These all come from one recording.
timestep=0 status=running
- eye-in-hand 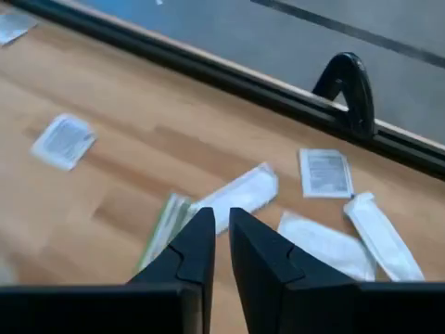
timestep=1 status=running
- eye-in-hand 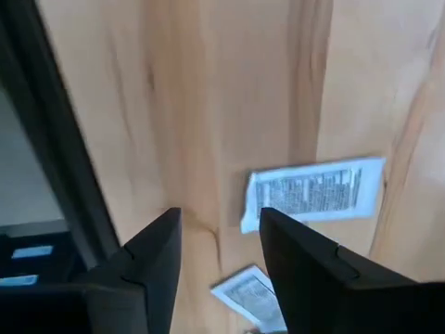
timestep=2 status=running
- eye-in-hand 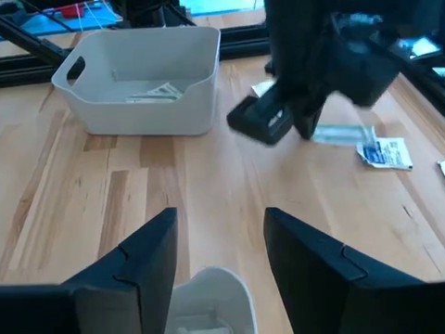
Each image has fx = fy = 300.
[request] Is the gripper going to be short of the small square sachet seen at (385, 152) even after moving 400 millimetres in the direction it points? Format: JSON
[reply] {"answer": false}
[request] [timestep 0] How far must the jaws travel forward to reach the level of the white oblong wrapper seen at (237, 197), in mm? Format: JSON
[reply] {"answer_mm": 162}
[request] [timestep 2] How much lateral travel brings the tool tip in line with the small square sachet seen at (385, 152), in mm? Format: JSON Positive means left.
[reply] {"left_mm": -201}
